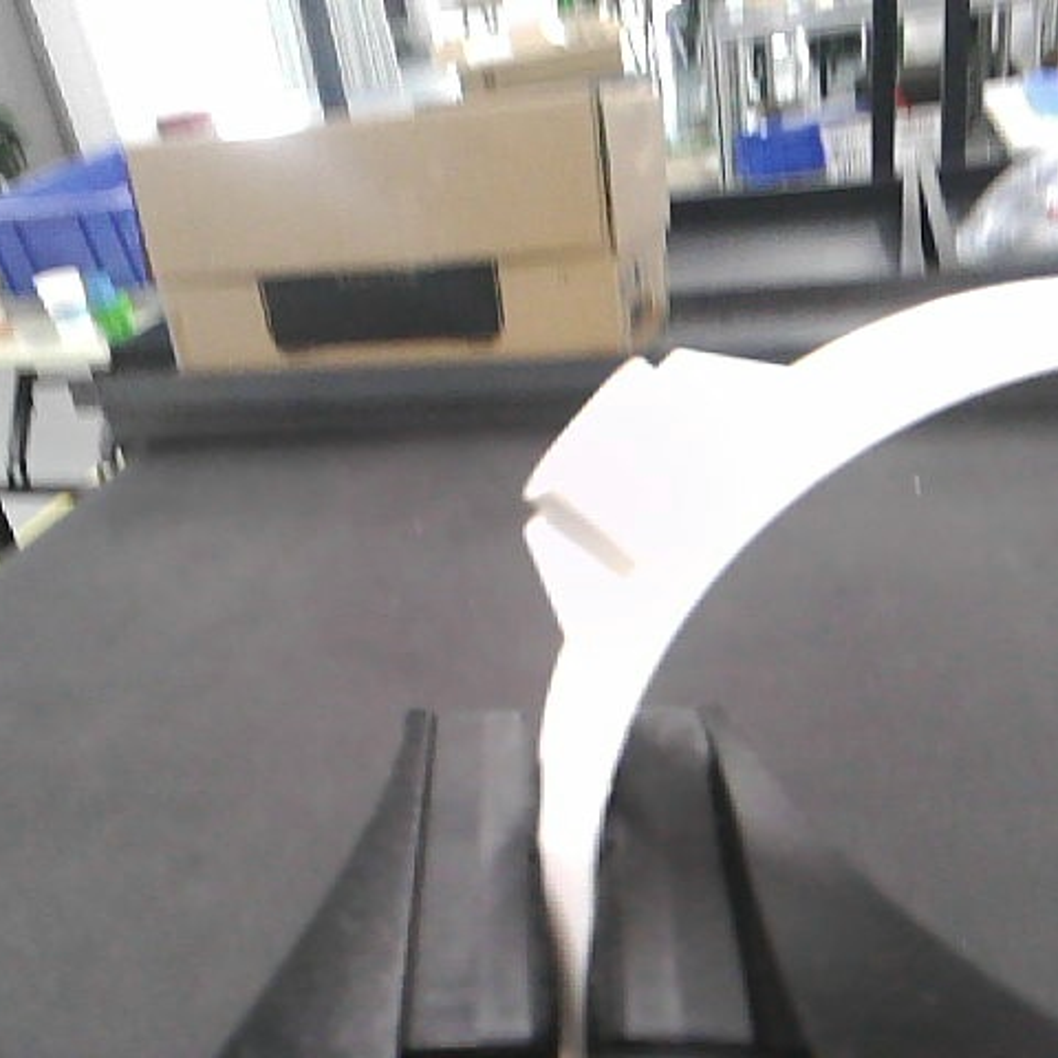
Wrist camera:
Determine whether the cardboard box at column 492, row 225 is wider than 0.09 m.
Yes

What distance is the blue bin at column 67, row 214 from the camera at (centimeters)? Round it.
Around 161 cm

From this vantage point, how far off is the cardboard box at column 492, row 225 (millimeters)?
Around 951 mm

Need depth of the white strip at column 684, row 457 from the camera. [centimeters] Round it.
Around 11 cm

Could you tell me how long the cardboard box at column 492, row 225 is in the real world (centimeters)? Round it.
Around 49 cm

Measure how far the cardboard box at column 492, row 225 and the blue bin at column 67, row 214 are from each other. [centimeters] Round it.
Around 96 cm

